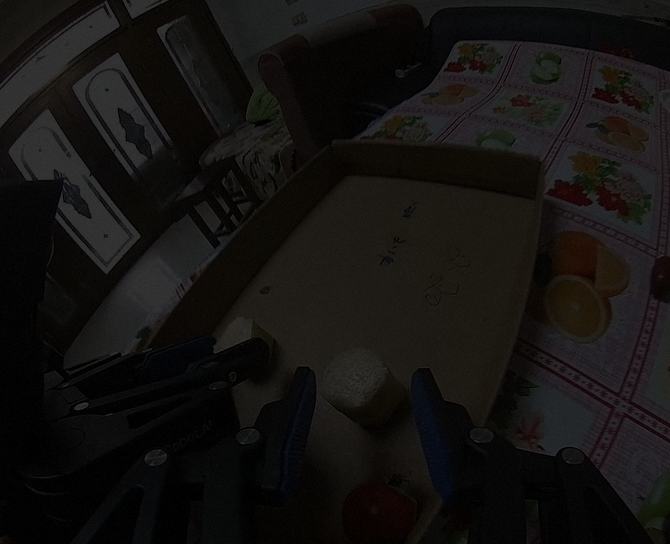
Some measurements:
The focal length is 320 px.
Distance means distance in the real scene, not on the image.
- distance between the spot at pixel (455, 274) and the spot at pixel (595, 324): 0.095 m
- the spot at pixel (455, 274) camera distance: 0.190 m
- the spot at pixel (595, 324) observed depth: 0.134 m
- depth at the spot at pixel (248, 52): 2.544 m
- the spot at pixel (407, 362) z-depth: 0.162 m
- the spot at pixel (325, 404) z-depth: 0.162 m
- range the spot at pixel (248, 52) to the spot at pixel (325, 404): 3.427 m
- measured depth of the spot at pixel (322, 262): 0.241 m
